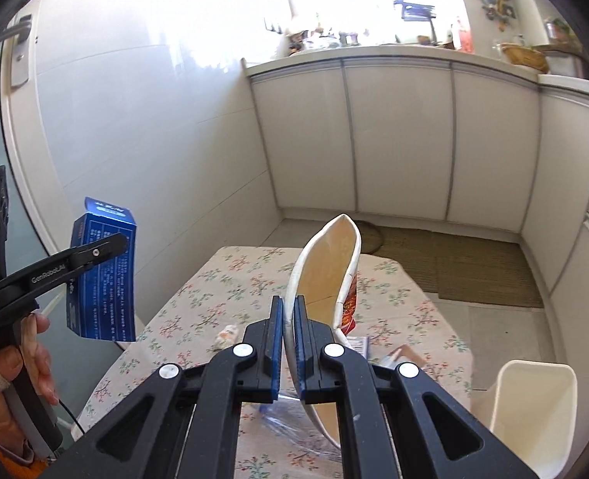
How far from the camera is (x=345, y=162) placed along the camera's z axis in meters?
0.92

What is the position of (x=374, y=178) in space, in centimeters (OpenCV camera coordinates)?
(32.2, -24.8, 90.7)

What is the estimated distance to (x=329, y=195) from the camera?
1042mm

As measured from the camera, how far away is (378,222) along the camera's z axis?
1036 mm

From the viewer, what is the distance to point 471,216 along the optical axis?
2.613ft

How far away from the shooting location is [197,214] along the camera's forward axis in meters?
0.73

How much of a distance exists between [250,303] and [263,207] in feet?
2.29

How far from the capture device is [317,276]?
0.15 meters

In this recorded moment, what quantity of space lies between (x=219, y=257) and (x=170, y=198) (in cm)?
23.9

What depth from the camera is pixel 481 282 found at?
667 mm

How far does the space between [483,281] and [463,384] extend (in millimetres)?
624

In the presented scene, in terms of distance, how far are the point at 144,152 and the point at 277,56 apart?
93.7 cm

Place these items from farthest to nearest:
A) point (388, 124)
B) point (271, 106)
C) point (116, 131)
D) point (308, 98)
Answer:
1. point (271, 106)
2. point (308, 98)
3. point (388, 124)
4. point (116, 131)

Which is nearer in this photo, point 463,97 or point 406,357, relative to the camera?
point 406,357

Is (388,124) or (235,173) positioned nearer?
(388,124)

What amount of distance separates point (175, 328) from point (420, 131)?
37.53 inches

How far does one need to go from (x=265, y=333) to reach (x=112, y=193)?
58.5 centimetres

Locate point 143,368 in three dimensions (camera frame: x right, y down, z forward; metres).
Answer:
(-0.281, 0.240, 0.332)

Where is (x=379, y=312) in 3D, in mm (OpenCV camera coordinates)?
(149, 126, 384)

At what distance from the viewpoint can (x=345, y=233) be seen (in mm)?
159

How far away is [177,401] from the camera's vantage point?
5.5 cm

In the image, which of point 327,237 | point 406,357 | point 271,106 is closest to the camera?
point 327,237

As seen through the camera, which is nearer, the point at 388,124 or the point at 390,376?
the point at 390,376
